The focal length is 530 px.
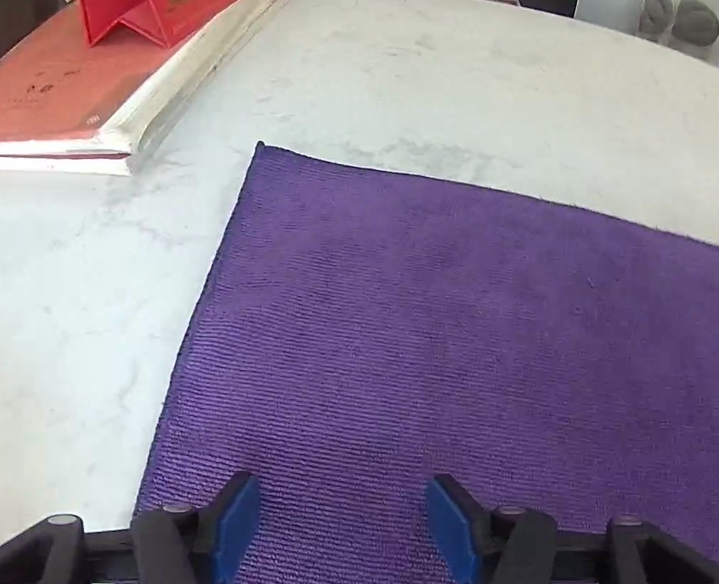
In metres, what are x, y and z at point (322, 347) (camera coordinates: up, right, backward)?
(-0.020, -0.013, -0.186)

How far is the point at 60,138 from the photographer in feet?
0.749

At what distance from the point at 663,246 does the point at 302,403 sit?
0.185 m

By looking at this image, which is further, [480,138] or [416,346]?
[480,138]

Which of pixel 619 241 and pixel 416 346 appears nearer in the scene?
pixel 416 346

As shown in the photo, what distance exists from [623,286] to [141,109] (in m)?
0.243

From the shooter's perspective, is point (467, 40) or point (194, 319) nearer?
point (194, 319)

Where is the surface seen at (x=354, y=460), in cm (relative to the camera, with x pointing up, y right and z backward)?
(-5.3, -0.2, -16.0)

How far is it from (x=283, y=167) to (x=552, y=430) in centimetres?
16.9

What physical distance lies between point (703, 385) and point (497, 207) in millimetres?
120

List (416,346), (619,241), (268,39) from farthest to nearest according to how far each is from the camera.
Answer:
(268,39) > (619,241) > (416,346)

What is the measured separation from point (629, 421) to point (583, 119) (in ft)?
0.661

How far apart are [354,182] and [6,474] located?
19.4 cm

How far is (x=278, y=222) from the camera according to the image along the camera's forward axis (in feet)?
0.742

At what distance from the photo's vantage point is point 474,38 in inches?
14.05

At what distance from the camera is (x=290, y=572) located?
0.449ft

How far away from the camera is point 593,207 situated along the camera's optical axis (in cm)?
24.2

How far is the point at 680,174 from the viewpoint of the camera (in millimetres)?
267

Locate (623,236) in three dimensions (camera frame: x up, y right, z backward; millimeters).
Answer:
(29, 124, -227)

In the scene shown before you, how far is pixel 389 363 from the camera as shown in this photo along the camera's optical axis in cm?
18.3

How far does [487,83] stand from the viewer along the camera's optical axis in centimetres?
31.2

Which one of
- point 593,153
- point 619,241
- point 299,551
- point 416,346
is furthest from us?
point 593,153

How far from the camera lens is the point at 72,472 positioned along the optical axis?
157 millimetres
